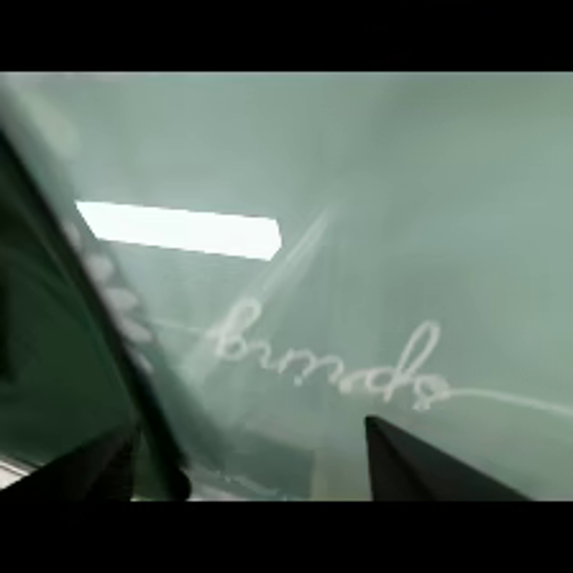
<question>what's the real distance the spot at pixel x=208, y=180 to the spot at pixel x=305, y=364
I need it in centimeters.</question>
<answer>9.3</answer>
<question>From the camera, how far is the spot at pixel x=208, y=180 in centimeters?</question>
<answer>22.0</answer>
<question>Camera-to-spot at pixel x=226, y=221 range in centimeters?</question>
<answer>22.7</answer>
<question>At what distance from the camera does the spot at pixel x=500, y=477 appear in centimeters?</question>
<answer>25.0</answer>
<question>Has the spot at pixel x=425, y=395 got more than 34 centimeters of space between it and the camera?</question>
<answer>no</answer>
<question>how far is the spot at pixel x=425, y=395 from the spot at pixel x=170, y=141 in real life
I need it in centimeters.</question>
<answer>14.1</answer>
<question>Give the depth of the spot at pixel x=170, y=141 relative to the camera. I need it in centimeters.</question>
<answer>21.7</answer>
